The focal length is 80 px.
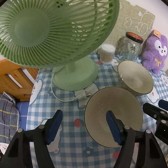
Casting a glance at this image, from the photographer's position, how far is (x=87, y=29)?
0.077 metres

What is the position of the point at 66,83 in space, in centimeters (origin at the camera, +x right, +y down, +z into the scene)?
(-5.7, -0.3, 24.8)

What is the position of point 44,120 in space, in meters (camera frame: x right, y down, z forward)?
(-0.116, 0.105, 0.191)

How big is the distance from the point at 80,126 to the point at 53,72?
0.645 ft

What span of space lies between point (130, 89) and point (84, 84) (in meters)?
0.139

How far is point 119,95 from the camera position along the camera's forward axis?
16.6 cm

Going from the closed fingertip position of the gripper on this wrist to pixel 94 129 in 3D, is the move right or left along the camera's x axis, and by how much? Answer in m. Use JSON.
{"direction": "right", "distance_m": 0.021}

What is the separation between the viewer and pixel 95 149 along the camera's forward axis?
0.147 meters

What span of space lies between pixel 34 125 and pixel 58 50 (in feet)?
0.726

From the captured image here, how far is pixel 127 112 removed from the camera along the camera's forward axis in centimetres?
15.9

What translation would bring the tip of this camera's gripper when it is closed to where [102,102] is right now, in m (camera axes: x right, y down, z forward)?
(0.041, -0.005, 0.040)

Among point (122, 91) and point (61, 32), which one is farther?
point (122, 91)

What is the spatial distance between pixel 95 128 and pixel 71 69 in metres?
0.191

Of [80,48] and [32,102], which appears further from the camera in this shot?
[32,102]

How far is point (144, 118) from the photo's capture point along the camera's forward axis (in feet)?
0.589

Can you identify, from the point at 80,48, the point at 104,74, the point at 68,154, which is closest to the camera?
the point at 80,48

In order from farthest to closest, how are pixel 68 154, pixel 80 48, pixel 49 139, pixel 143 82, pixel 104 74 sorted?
pixel 104 74
pixel 143 82
pixel 68 154
pixel 80 48
pixel 49 139

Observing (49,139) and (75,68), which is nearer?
(49,139)

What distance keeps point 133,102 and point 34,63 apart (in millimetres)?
207

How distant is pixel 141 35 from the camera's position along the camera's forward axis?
24.6 cm

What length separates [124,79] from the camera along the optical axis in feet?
0.738

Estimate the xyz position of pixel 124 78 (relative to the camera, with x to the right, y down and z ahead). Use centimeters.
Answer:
(12.7, -1.9, 22.6)

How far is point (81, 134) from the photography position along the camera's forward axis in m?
0.173

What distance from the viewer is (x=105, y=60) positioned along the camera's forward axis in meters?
0.298

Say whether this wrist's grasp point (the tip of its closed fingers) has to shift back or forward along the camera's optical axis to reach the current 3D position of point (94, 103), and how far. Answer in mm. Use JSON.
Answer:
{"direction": "forward", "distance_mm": 30}

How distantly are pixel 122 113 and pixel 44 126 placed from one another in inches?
6.77

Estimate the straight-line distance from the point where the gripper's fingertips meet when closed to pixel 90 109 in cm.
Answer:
2.5
